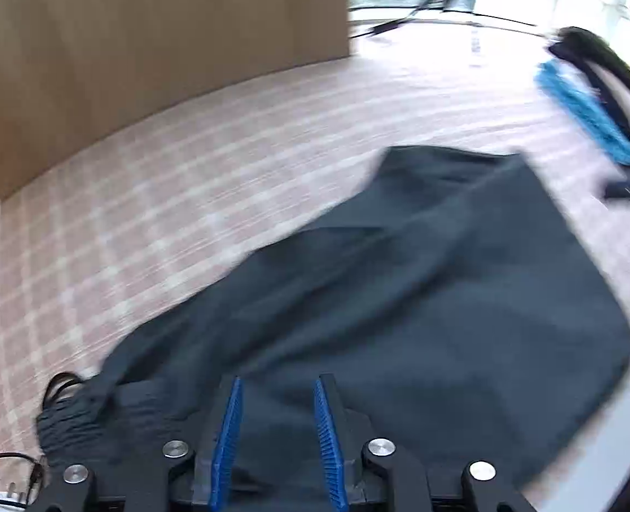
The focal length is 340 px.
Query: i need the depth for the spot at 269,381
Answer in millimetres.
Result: The depth is 204 millimetres.
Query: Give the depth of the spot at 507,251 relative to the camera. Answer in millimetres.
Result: 268 millimetres or so.
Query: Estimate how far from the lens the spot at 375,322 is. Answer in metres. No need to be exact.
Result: I'd estimate 0.23 metres.
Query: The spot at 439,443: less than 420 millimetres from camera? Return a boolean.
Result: True
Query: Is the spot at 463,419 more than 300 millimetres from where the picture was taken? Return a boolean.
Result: False
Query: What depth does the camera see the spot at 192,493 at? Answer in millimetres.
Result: Looks like 56 millimetres.
